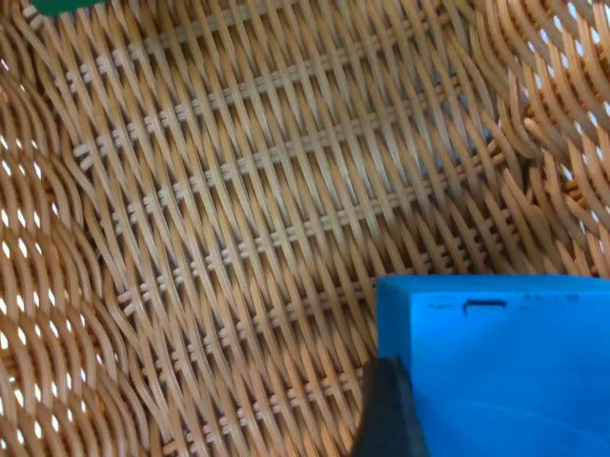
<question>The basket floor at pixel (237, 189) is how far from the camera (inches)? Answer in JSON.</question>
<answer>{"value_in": 7.1}</answer>
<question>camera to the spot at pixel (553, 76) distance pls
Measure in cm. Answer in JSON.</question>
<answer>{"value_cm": 16.1}</answer>
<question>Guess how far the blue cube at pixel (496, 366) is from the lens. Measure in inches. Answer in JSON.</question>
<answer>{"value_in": 4.1}</answer>
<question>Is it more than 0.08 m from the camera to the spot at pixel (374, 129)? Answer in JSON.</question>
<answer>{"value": true}</answer>
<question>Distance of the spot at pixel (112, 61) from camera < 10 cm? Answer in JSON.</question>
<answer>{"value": false}</answer>
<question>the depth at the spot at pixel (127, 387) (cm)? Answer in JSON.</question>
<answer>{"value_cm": 17.2}</answer>
